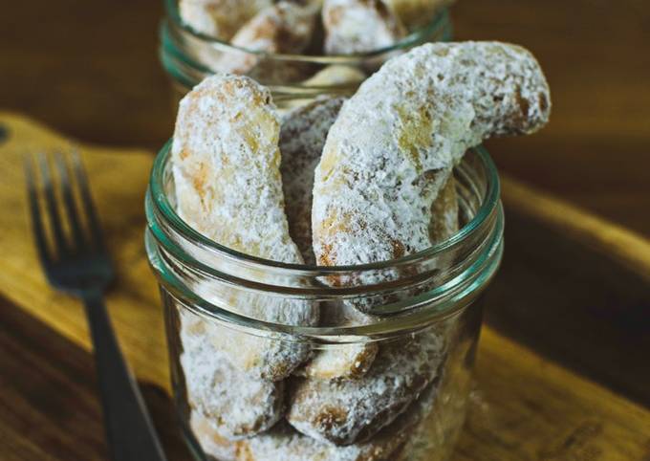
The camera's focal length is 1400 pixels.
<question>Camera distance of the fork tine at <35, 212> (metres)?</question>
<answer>0.42 metres</answer>
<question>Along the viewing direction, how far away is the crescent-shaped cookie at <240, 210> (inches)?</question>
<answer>11 inches</answer>
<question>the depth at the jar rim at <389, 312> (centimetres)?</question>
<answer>28 centimetres</answer>
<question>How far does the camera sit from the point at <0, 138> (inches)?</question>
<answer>19 inches</answer>
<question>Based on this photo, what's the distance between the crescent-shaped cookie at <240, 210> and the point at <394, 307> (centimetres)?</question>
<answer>4 centimetres</answer>
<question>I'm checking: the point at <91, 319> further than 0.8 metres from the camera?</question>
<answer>No</answer>
